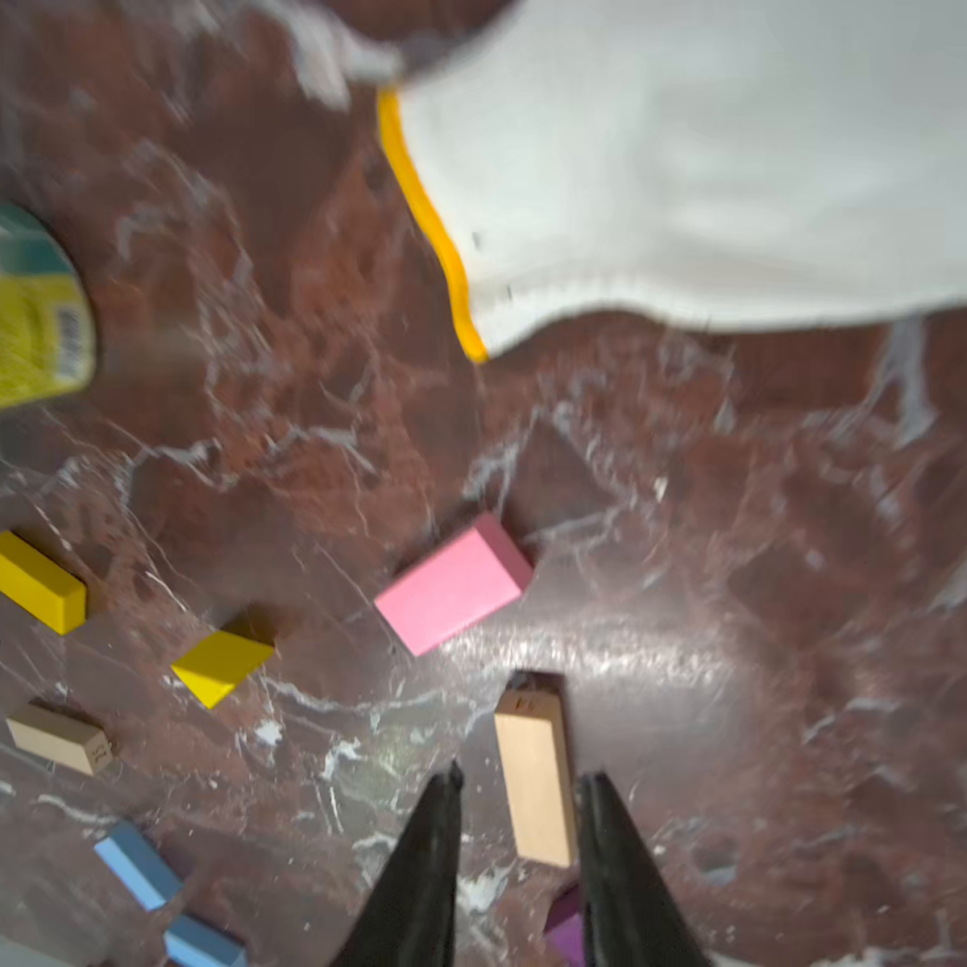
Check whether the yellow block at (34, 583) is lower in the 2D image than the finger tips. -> No.
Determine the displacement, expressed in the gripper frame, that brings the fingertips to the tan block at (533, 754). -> The TCP reaches the tan block at (533, 754) after a tool-frame translation of 0.005 m to the right, 0.104 m down and 0.091 m forward.
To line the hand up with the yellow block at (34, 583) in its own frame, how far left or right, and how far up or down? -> Go 0.271 m to the left and 0.093 m down.
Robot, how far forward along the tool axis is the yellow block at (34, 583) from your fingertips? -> 0.182 m or so.
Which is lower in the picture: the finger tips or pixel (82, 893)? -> Pixel (82, 893) is lower in the picture.
